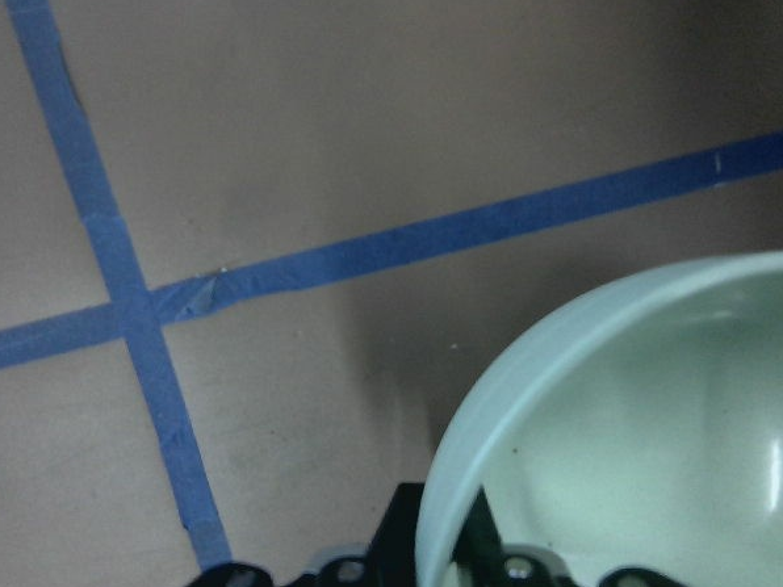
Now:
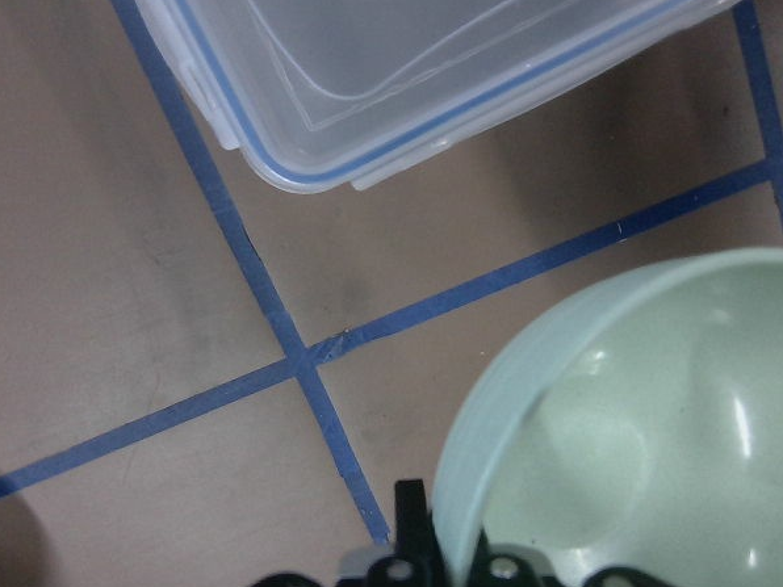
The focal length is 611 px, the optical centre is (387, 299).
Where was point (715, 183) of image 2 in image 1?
out of view
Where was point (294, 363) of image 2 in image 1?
[125, 314]
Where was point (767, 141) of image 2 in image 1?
out of view
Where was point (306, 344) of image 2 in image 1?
[149, 283]
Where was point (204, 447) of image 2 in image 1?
out of view
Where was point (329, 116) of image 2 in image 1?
out of view
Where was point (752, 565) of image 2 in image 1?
out of view
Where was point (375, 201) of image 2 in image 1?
[303, 41]
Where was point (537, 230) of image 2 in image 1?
[580, 143]
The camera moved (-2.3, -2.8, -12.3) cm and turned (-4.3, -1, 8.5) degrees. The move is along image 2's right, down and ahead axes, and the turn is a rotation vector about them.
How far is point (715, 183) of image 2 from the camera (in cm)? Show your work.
In image 1: out of view, so can't triangulate
Depth by eye ≈ 27.8 cm
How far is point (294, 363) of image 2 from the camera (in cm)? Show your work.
In image 1: (125, 314)
Lens distortion: small
With the camera's turn undone = (125, 314) rotated by (4.3, 1, -8.5) degrees = (140, 306)
Parallax in x = 140 - 294 = -154 px
Pixels from centre = 140 - 387 = -247 px
Depth = (focal length * move right - pixels from centre * move ahead) / parallax = (611 * (-2.3) - (-247) * (-12.3)) / (-154) = (-1405.3 - 3038.1) / (-154) = -4443.4 / (-154) = 28.9 cm
